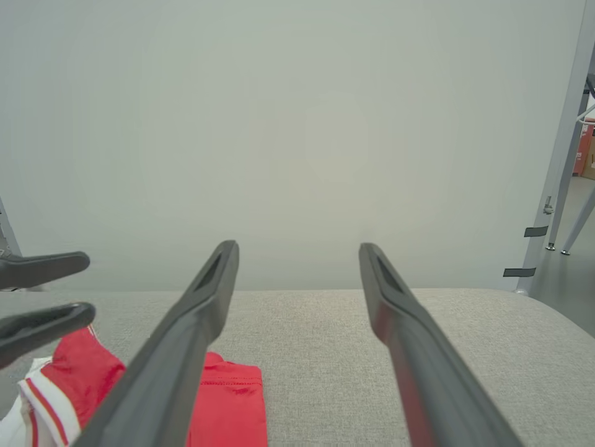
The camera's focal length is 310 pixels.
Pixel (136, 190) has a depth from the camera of 0.644 m.
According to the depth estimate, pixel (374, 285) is 0.089 m from the camera.
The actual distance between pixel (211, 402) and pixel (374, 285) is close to 0.218 m.
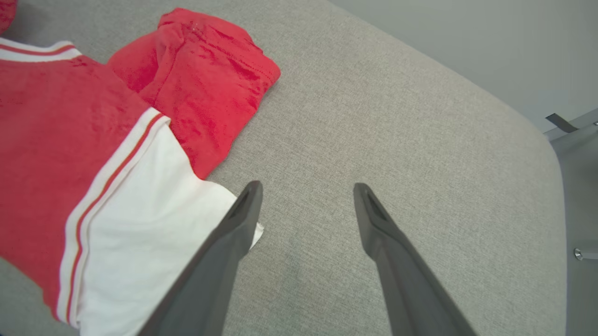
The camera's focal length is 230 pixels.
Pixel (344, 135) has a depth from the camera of 0.236 m.
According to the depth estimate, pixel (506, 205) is 0.256 m from the camera.
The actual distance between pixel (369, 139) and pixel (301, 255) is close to 0.136 m.
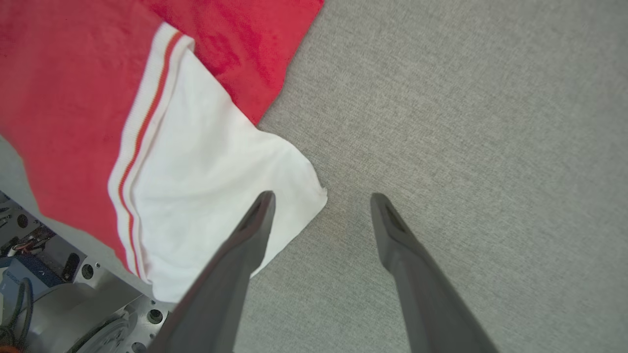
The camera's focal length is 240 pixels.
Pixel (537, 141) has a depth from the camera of 0.143 m.
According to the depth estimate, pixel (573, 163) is 0.143 m from the camera.
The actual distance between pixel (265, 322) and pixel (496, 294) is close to 0.158 m.
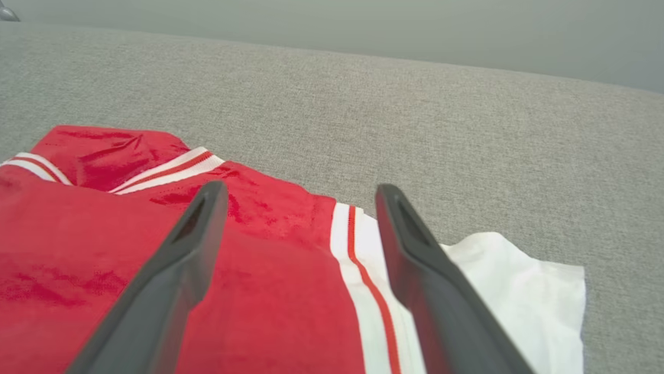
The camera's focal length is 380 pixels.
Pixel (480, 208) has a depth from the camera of 0.234 m.
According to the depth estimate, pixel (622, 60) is 0.511 m from the camera.
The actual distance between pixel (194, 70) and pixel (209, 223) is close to 0.267 m.
